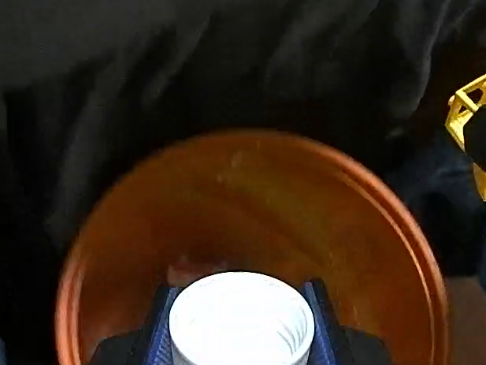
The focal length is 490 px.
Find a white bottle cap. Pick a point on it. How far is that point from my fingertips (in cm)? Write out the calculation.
Where the fingertips would meet: pixel (242, 307), depth ≈ 13.1 cm
White bottle cap: pixel (242, 351), depth ≈ 9.6 cm
Ahead = object depth − fingertip depth = 9.6 − 13.1 = -3.5 cm
Right of the fingertips ≈ 0.0 cm
Down from the fingertips ≈ 0.1 cm
Distance = √(ahead² + right² + down²) = √((-3.5)² + 0.0² + 0.1²) = 3.5 cm
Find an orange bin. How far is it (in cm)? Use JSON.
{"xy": [366, 221], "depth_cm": 32.8}
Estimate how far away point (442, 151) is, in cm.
38.9
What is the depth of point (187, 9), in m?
0.207
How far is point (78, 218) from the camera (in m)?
0.275
